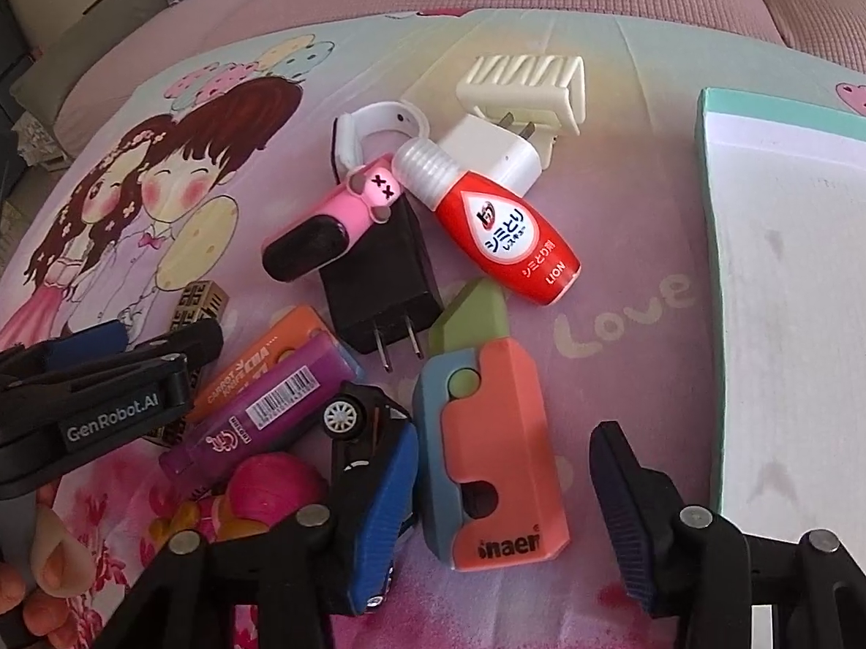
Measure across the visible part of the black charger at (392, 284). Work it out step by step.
Real size ≈ 4.0 cm
Edges: (328, 303), (433, 272)
Size in the image = √((433 − 328)² + (303 − 272)²) = 109 px
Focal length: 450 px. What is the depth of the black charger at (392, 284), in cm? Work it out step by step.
Depth = focal length × real size ÷ size in the image = 450 × 4.0 ÷ 109 = 16.5 cm
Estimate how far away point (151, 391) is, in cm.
10.7
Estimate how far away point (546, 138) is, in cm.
19.4
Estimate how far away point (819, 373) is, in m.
0.130
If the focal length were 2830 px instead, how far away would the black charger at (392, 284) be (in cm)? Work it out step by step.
Depth = focal length × real size ÷ size in the image = 2830 × 4.0 ÷ 109 = 103.9 cm
